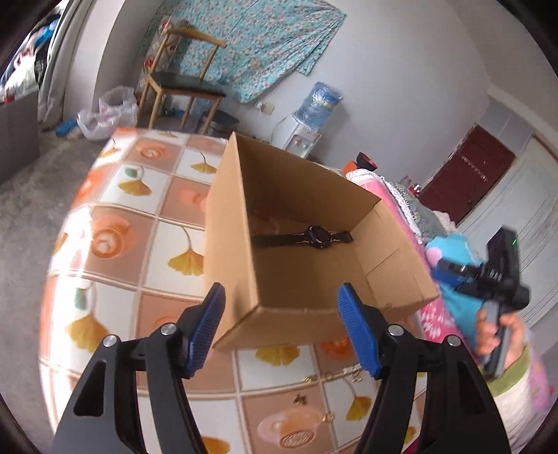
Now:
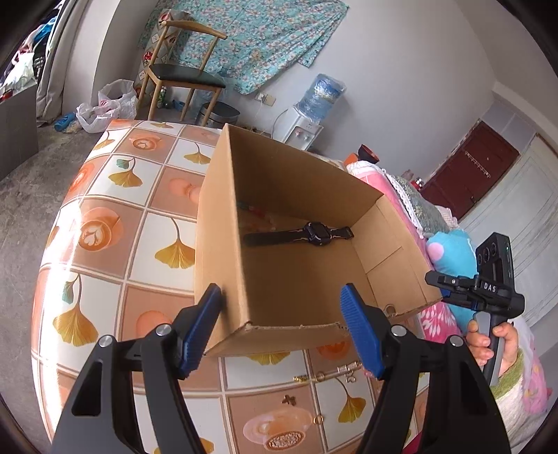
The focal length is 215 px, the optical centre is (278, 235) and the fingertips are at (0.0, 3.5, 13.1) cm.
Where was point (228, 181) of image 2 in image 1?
[238, 186]
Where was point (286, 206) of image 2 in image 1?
[289, 211]
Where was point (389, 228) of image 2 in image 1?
[387, 232]
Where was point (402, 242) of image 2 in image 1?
[400, 245]
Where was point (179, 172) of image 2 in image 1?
[187, 182]
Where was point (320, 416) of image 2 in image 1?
[329, 414]
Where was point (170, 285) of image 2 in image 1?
[184, 292]
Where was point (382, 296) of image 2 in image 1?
[380, 296]
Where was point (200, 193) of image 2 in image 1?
[207, 201]
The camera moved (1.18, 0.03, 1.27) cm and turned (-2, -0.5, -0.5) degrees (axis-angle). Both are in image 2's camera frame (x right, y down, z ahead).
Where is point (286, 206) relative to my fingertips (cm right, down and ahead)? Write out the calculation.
Same point in image 1: (289, 211)
Lens distortion: small
Without the rotation = (289, 211) rotated by (2, 0.5, 0.5) degrees = (291, 203)
Disparity in x = 291 - 286 = 5 px, too small to triangulate
Depth by eye: about 32.0 cm
Right of the camera = (x - centre x) * depth / focal length = (286 - 278) * 32.0 / 215 = 1.2 cm
Down from the camera = (y - centre y) * depth / focal length = (206 - 235) * 32.0 / 215 = -4.3 cm
From the fingertips = (right, down, depth) - fingertips = (1.2, -4.3, 32.0) - (0.0, 3.5, 13.1) = (1.2, -7.8, 18.9) cm
Is that point where the fingertips would close? no
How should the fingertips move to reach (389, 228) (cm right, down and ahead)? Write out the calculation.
Same point in image 1: (387, 232)
Lens distortion: small
Without the rotation = (387, 232) rotated by (2, 0.5, 0.5) degrees = (390, 225)
Disparity in y = 225 - 228 = -3 px, too small to triangulate
Depth by eye: about 32.2 cm
Right of the camera: about 18.3 cm
Down from the camera: about -1.0 cm
From the fingertips = (right, down, depth) - fingertips = (18.3, -1.0, 32.2) - (0.0, 3.5, 13.1) = (18.3, -4.5, 19.1) cm
Is that point where the fingertips would close? no
